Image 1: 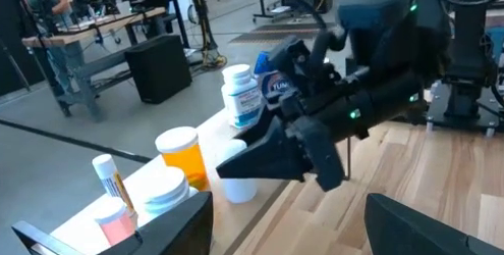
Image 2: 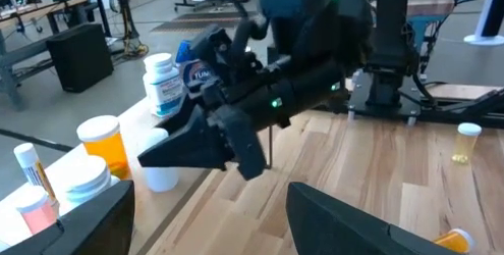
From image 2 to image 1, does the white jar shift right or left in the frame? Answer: Right.
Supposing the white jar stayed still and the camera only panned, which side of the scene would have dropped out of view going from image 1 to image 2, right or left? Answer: Left.
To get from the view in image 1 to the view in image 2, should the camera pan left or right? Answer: Right.
